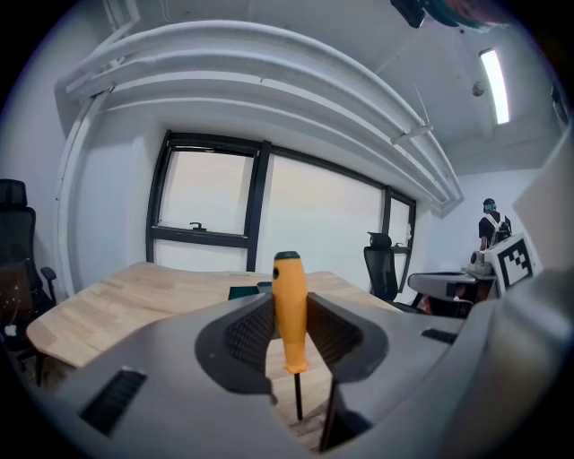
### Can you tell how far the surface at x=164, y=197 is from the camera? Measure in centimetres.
85.2 cm

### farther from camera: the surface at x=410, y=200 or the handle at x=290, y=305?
the surface at x=410, y=200

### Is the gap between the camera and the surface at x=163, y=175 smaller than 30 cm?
no

